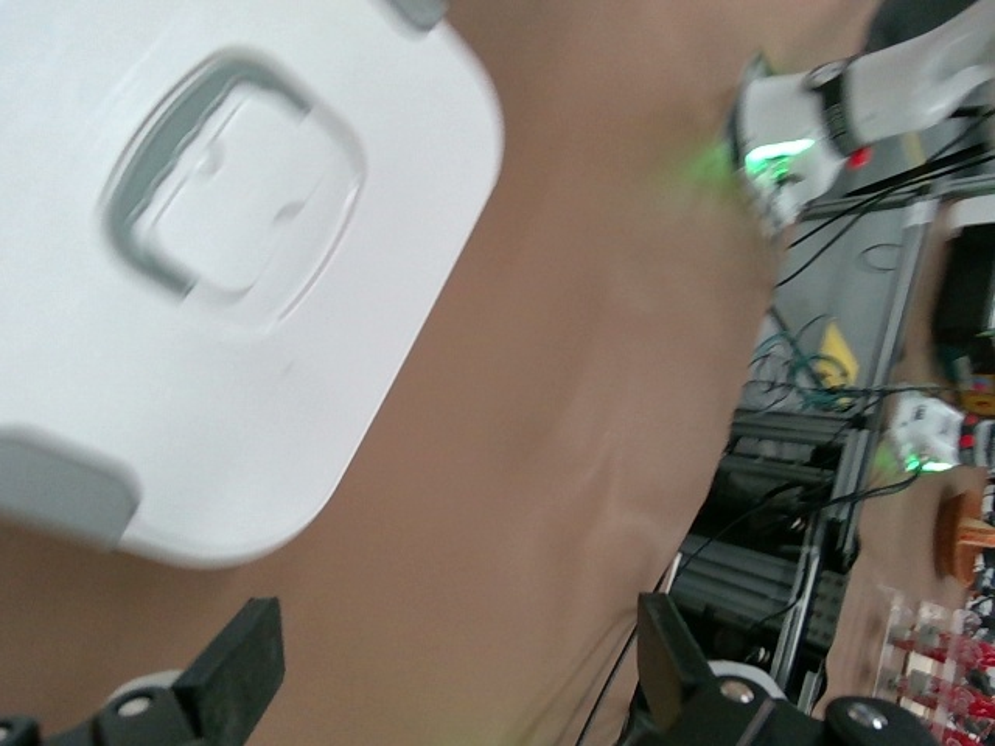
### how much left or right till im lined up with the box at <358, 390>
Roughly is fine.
Left by 7 cm.

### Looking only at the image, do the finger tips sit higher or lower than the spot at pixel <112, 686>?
Higher.

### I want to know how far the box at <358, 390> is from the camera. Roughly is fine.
About 34 cm.

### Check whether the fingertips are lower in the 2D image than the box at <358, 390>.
Yes.

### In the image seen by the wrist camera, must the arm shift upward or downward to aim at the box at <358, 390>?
Up.

